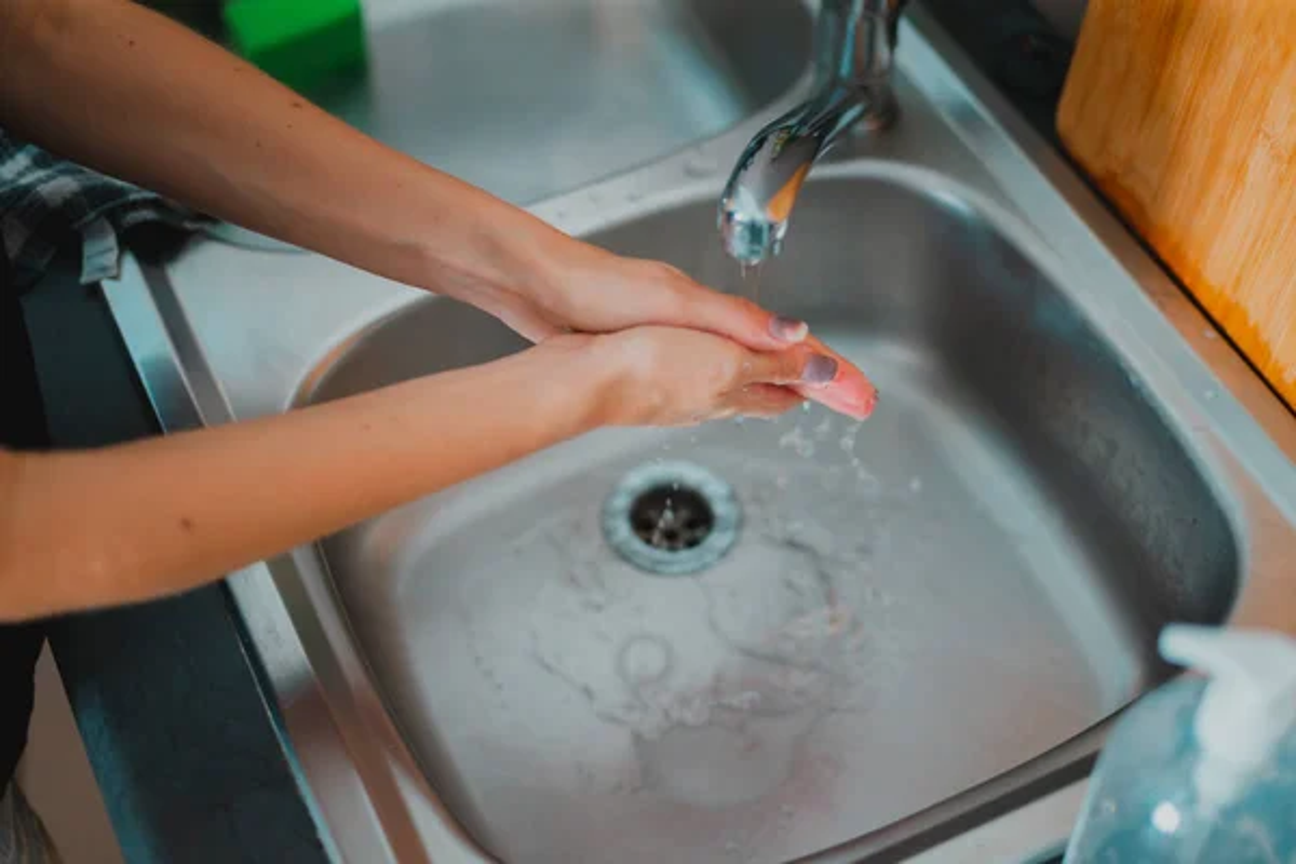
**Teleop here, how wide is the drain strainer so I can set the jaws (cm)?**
about 7.2 centimeters

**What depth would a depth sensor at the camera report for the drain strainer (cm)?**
about 103.9 centimeters

